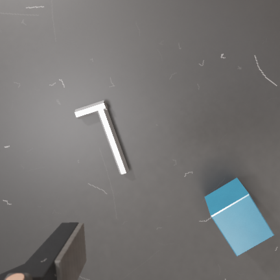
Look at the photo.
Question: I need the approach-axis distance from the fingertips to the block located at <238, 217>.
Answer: It's 9.7 centimetres.

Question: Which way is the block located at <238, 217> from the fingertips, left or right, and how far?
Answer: Maybe 4.2 centimetres to the right.

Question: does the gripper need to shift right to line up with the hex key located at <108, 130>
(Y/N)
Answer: N

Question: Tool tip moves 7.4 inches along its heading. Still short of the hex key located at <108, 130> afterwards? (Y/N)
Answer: N

